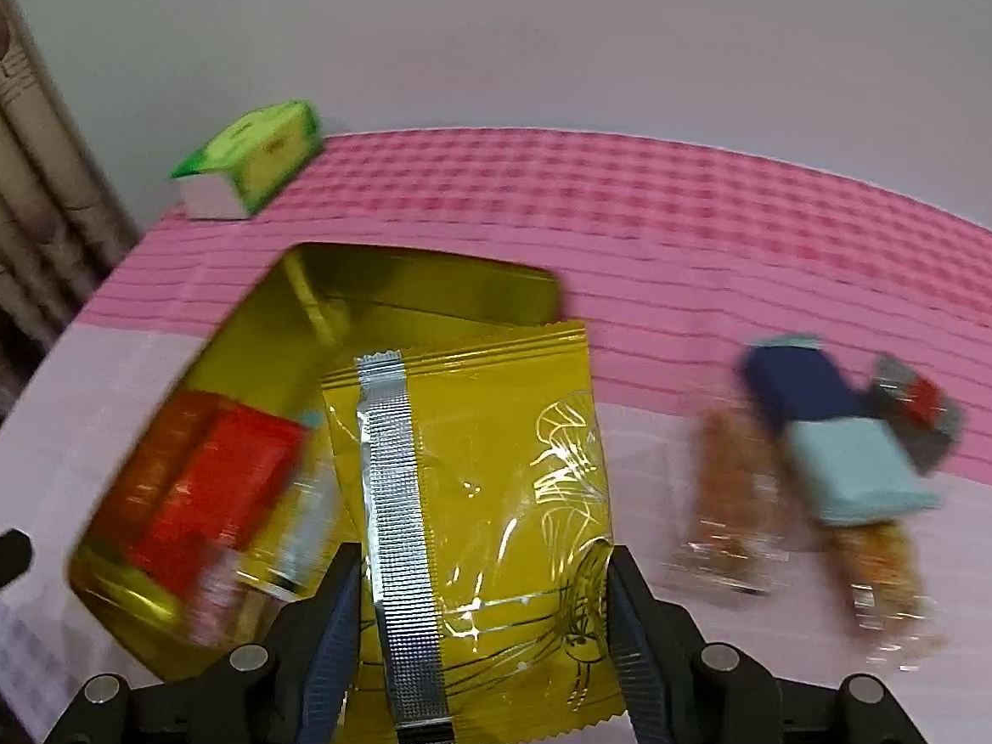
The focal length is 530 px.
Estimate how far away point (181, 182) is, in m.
0.403
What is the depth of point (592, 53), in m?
0.356
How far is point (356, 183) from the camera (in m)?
0.420
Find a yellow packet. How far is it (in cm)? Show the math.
Position in the image: (497, 425)
Edges: (365, 550), (610, 532)
Size in pixels = √((610 - 365)² + (550 - 532)²) = 246 px
Real size ≈ 5.2 cm
Distance = focal length · real size / size in pixels = 530 · 5.2 / 246 = 11.2 cm
